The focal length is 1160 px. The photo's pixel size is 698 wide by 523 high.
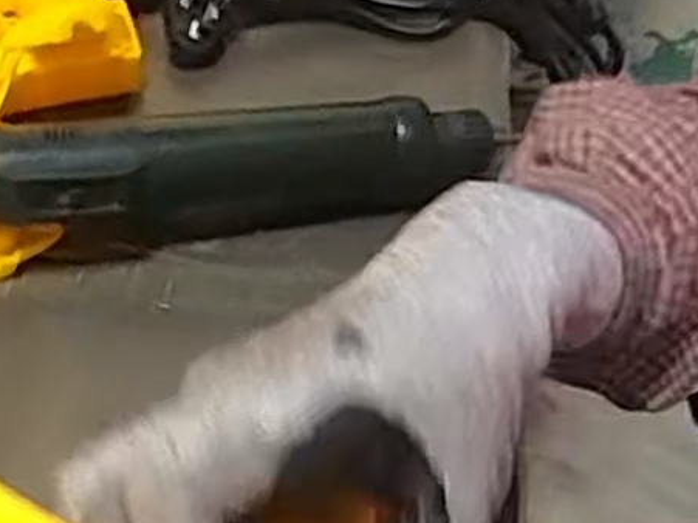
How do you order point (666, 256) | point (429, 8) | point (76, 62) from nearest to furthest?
point (666, 256), point (76, 62), point (429, 8)

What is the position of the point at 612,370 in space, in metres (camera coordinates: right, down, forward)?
(0.082, 0.035, 0.381)

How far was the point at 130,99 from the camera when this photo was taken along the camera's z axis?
532mm

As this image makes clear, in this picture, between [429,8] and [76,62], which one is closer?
[76,62]

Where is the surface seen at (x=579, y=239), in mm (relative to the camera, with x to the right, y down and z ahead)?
(63, -6, 338)

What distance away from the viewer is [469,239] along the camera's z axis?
1.078ft

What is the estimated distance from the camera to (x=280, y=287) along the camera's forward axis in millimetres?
455

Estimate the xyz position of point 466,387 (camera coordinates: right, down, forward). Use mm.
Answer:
(27, 31, 285)

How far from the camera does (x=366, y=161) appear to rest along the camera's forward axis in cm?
47.7

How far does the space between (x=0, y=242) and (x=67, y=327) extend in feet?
0.15

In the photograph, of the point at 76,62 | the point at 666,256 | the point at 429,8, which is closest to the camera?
the point at 666,256

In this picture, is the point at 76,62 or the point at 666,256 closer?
the point at 666,256

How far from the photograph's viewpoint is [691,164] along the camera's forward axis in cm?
35.7

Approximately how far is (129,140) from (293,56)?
0.14 metres

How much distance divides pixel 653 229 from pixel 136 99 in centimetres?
27.0

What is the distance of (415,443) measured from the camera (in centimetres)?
27.0

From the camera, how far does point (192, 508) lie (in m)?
0.23

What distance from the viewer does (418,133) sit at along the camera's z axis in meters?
0.48

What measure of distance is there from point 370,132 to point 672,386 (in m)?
0.16

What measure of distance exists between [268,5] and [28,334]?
21.7cm

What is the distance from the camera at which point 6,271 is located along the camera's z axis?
17.76 inches

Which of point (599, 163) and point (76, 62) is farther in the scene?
point (76, 62)

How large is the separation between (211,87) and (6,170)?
14.9 cm
